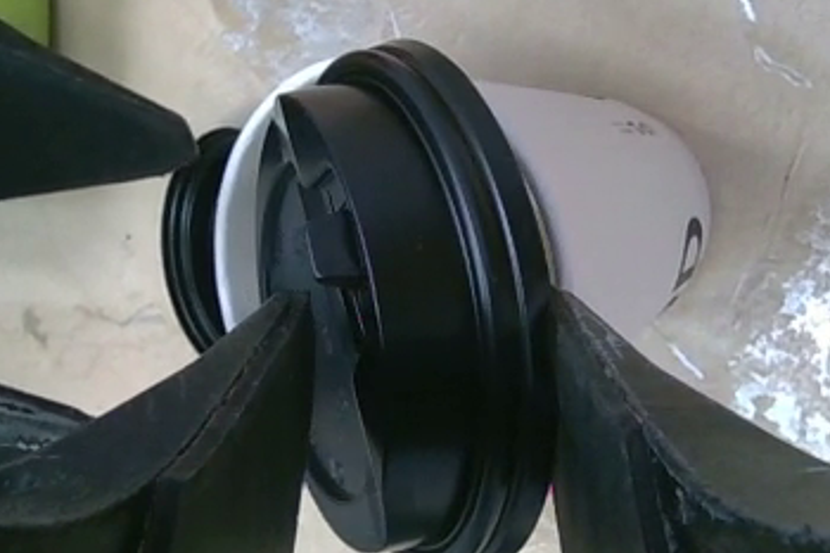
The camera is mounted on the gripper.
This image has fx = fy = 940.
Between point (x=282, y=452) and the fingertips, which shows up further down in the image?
point (x=282, y=452)
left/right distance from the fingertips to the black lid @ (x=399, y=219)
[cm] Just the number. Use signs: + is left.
0.3
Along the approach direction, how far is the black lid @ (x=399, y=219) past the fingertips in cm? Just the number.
0.7
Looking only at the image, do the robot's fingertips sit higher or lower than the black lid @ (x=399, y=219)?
lower
